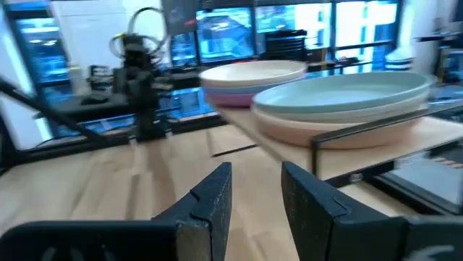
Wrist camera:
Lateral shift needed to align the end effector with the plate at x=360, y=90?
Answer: Compared with the fingertips, the plate at x=360, y=90 sits off to the side by 0.160 m to the right.
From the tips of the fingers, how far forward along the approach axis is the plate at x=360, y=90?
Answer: The plate at x=360, y=90 lies ahead of the gripper tips, along the gripper axis, by 0.227 m.
